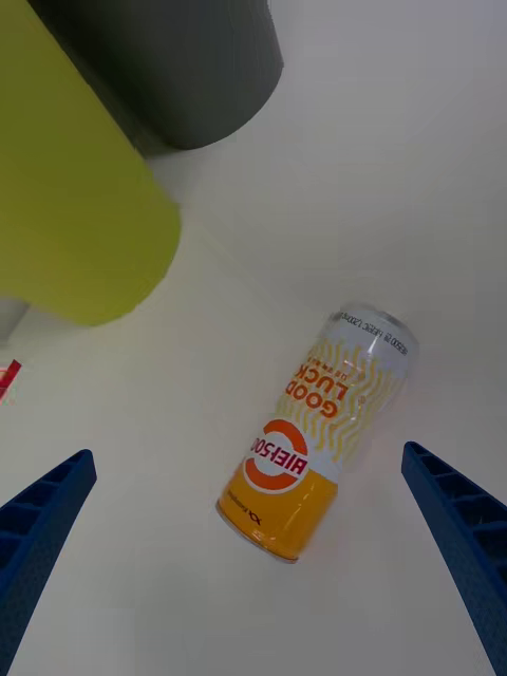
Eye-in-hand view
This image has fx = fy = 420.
- length of the can: 133 mm
- the can est. width: 46 mm
- depth at the can: 207 mm
